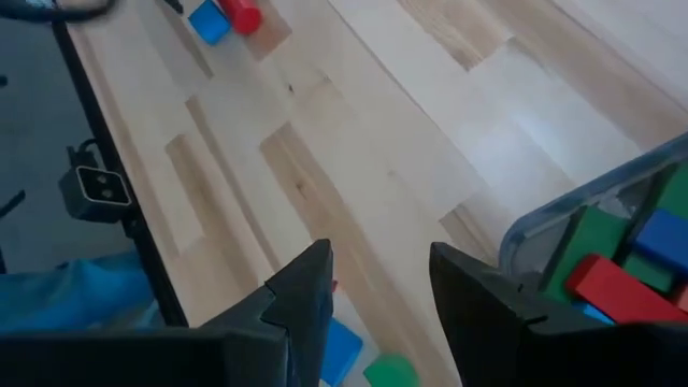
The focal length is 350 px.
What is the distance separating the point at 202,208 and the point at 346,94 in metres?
0.17

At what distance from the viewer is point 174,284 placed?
0.32 m

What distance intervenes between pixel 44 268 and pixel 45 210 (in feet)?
0.92

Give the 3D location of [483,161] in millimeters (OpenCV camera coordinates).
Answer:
(98, -25, 253)

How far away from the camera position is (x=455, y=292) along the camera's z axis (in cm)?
8.4

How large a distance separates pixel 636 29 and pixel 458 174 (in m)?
0.15

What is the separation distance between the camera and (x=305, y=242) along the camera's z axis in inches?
11.31

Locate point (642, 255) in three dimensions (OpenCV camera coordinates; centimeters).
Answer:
(16.5, 3.3, 19.4)

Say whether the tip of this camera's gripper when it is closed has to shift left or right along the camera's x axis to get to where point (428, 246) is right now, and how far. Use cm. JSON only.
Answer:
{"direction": "right", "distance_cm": 4.8}

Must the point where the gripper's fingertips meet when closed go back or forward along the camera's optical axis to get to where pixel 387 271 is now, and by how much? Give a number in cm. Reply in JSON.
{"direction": "forward", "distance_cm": 15.2}

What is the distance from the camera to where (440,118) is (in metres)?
0.27

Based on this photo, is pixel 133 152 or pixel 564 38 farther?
pixel 133 152

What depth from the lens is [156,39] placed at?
1.296 feet

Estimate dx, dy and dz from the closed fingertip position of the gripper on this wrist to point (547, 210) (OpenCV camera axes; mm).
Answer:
(87, -12, 60)

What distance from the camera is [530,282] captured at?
0.746 ft

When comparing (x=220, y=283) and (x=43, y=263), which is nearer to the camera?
(x=220, y=283)

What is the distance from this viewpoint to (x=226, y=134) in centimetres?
33.6

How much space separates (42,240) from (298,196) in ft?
6.35

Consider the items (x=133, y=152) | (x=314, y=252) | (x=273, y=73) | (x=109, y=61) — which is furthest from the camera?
(x=109, y=61)

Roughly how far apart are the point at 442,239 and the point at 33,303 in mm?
860

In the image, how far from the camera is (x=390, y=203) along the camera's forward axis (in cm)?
27.0

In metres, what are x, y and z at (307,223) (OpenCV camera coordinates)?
(-0.033, 0.022, 0.290)

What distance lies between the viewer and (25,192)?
174.0 cm

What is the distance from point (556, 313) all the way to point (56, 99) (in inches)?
94.06

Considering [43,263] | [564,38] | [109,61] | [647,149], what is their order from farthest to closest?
[43,263], [109,61], [564,38], [647,149]

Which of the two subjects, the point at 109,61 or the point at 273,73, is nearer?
the point at 273,73

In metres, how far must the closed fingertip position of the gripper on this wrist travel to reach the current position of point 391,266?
0.16
